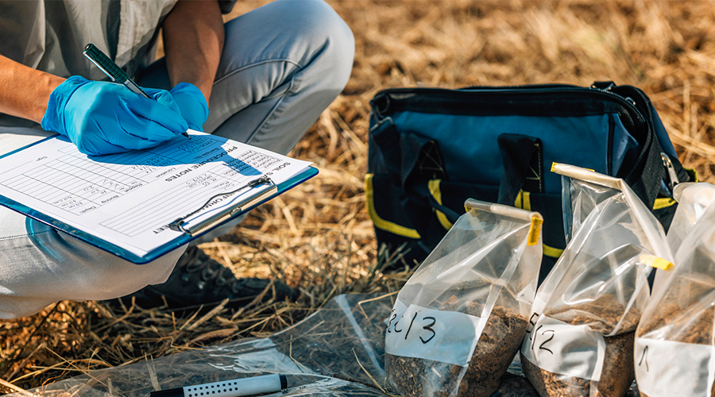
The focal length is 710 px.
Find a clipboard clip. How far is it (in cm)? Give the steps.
Position in the image: (227, 211)
Edge pixels: (171, 229), (274, 183)
Size in the image = √((274 − 171)² + (229 − 183)²) = 113 px
True size ≈ 10.2 cm
Distance = focal length × true size ÷ size in the image = 710 × 10.2 ÷ 113 = 64.1 cm
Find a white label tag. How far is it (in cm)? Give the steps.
Position in the image: (431, 334)
Edge pixels: (387, 328), (476, 341)
Size in the image = √((476 − 387)² + (341 − 328)²) = 90 px
True size ≈ 9.0 cm
Distance = focal length × true size ÷ size in the image = 710 × 9.0 ÷ 90 = 71.0 cm
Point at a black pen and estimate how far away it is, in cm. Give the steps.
Position in the image: (114, 71)
Edge pixels: (85, 47), (188, 135)
Size in the image = √((188 − 85)² + (135 − 47)²) = 135 px
True size ≈ 14.3 cm
Distance = focal length × true size ÷ size in the image = 710 × 14.3 ÷ 135 = 75.2 cm
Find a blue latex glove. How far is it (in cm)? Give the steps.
Position in the image: (110, 116)
Edge pixels: (47, 109), (187, 124)
Size in the image = √((187 − 47)² + (124 − 109)²) = 141 px
True size ≈ 14.8 cm
Distance = focal length × true size ÷ size in the image = 710 × 14.8 ÷ 141 = 74.5 cm
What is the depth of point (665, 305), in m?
0.64
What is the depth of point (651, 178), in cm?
80.8
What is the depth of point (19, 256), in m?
0.74
